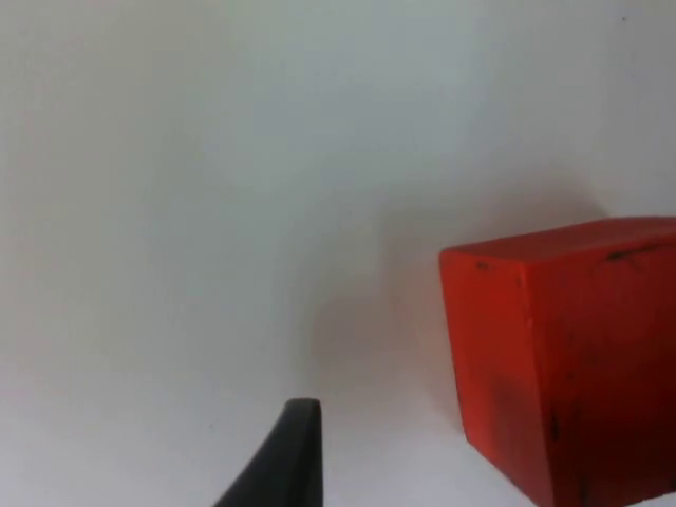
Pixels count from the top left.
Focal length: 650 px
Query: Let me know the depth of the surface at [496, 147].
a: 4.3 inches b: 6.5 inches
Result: b
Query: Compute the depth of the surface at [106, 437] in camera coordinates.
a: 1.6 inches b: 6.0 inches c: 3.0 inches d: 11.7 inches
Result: b
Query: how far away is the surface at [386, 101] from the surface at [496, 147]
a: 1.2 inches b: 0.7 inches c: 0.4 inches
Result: a
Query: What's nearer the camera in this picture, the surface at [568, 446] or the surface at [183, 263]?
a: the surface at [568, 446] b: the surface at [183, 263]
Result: a
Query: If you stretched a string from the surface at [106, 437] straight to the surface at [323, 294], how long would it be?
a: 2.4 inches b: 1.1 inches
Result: a
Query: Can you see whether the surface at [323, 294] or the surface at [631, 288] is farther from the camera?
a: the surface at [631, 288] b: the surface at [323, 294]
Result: b
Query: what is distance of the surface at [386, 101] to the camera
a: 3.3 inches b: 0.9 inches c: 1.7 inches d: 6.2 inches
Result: d
